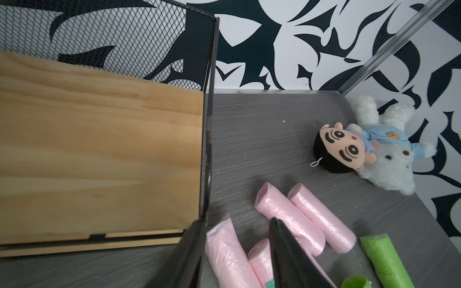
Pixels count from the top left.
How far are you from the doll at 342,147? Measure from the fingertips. about 38.5 centimeters
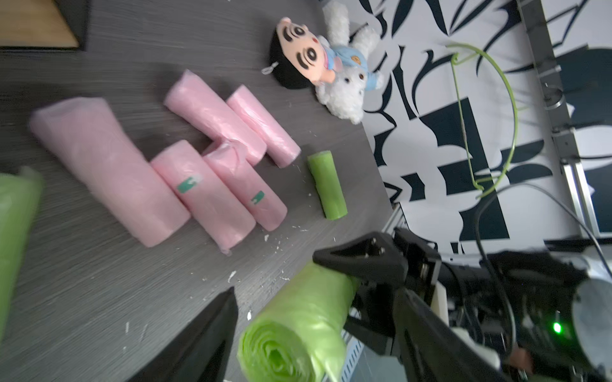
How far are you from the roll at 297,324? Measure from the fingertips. about 3.2 centimeters
